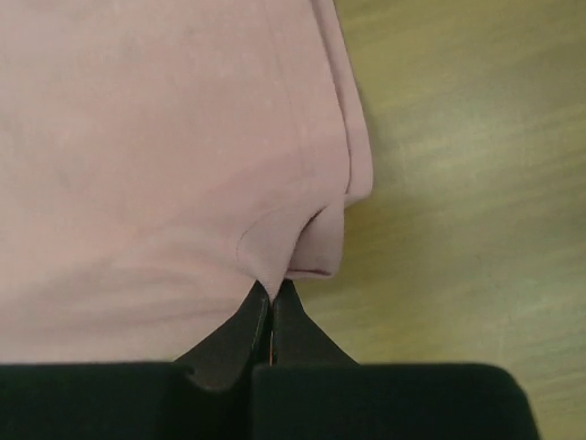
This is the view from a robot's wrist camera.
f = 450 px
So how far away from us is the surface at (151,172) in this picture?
26.7 cm.
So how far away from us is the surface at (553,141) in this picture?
22.2 cm.
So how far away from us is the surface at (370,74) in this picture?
23.9 cm.
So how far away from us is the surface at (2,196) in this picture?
29.3 cm.
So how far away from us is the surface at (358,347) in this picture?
24.8 cm.
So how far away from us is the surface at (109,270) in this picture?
27.6 cm.
